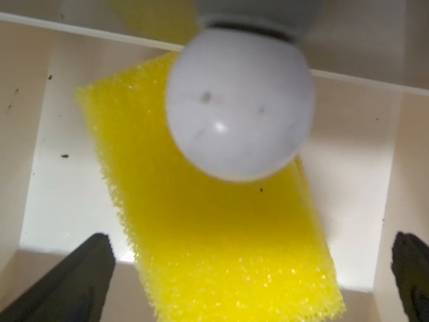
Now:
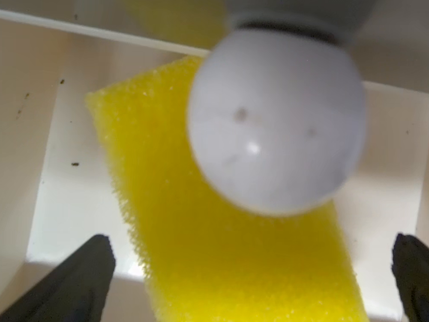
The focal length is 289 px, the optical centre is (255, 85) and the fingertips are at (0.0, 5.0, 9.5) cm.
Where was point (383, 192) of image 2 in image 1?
[356, 173]
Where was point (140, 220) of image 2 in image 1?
[129, 203]
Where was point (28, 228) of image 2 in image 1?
[20, 217]
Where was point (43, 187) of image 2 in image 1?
[34, 178]
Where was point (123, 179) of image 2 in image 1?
[111, 166]
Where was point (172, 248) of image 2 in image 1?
[159, 228]
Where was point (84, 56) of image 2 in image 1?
[72, 53]
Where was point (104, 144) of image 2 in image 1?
[93, 135]
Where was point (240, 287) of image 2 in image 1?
[219, 253]
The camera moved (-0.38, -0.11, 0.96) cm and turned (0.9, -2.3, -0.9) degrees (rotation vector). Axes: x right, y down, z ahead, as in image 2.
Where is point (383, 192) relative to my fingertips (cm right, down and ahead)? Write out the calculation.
In image 1: (356, 173)
Lens distortion: small
With the camera's turn undone = (356, 173) rotated by (-0.9, 2.3, 0.9) degrees = (368, 181)
Disparity in x = 368 − 383 = -15 px
Pixels from centre = 368 − 255 = 113 px
Depth = (focal length × move right − pixels from centre × move ahead) / disparity = (289 × (-0.38) − 113 × 0.96) / (-15) = (-109.82 − 108.48) / (-15) = -218.3 / (-15) = 14.6 cm
Right of the camera ≈ 6.4 cm
Down from the camera ≈ 5.0 cm
Offset = (right, down, depth) − fingertips = (6.4, 5.0, 14.6) − (0.0, 5.0, 9.5) = (6.4, 0.0, 5.1) cm
Between the fingers? no
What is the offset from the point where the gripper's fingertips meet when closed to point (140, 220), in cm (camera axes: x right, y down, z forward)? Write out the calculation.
In image 1: (129, 203)
Lens distortion: small, but non-square pixels can throw off triangulation
Depth ≈ 9.7 cm
Right of the camera ≈ -3.9 cm
Down from the camera ≈ 4.2 cm
Offset = (right, down, depth) − fingertips = (-3.9, 4.2, 9.7) − (0.0, 5.0, 9.5) = (-3.9, -0.8, 0.2) cm
Between the fingers? maybe
